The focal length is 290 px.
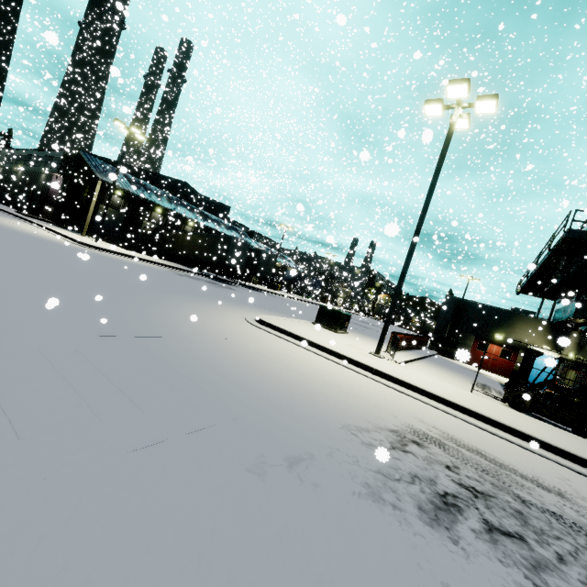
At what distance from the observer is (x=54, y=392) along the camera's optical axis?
3072 millimetres

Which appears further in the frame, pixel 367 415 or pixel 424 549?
pixel 367 415

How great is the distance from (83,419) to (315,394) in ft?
12.2

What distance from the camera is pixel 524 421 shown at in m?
7.92

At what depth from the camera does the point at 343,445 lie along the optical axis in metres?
3.93

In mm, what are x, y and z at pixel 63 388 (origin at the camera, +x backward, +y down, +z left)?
(-3182, 1029, 2491)

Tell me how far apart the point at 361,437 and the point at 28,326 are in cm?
534

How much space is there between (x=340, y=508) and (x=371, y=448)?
4.97 feet

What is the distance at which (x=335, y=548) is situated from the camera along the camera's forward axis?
7.39 ft

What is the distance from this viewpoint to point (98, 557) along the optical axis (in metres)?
1.68

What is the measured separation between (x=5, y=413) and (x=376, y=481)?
3704mm

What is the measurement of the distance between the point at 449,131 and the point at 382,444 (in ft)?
37.9

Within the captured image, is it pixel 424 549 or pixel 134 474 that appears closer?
pixel 134 474

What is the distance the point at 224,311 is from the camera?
11.9 meters

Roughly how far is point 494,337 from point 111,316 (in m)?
26.2

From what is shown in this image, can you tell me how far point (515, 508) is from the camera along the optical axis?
147 inches

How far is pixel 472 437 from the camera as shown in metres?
6.05

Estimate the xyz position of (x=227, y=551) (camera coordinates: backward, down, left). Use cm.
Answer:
(-196, 172, 44)

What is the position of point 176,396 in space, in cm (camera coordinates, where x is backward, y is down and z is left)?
(-379, 133, 151)

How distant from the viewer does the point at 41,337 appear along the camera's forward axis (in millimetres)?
4242

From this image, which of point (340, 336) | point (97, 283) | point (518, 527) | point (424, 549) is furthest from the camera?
point (340, 336)

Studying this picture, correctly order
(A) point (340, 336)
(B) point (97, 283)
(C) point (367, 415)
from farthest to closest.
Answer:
(A) point (340, 336) > (B) point (97, 283) > (C) point (367, 415)

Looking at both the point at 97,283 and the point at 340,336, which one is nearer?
the point at 97,283
